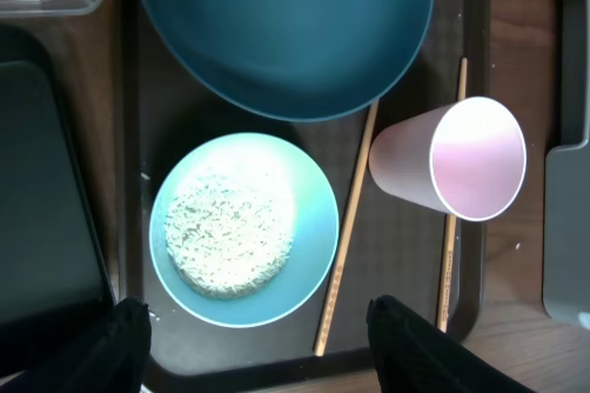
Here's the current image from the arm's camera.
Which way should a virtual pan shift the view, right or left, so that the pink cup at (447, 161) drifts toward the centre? right
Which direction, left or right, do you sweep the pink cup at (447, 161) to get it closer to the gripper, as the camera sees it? left
